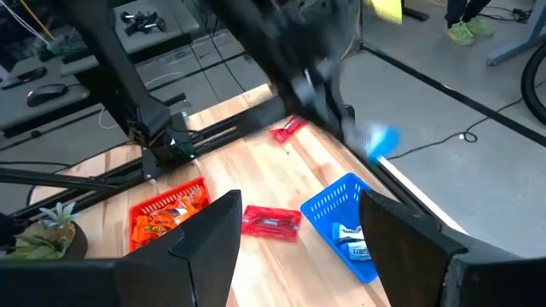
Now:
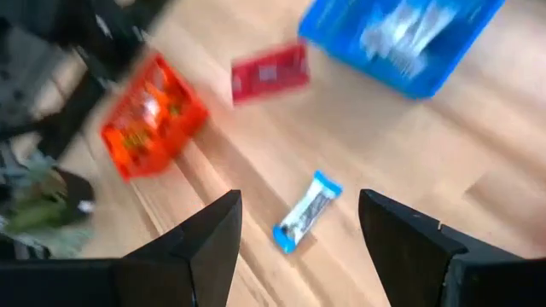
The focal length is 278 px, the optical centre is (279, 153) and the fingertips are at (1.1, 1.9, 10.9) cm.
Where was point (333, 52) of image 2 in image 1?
[317, 230]
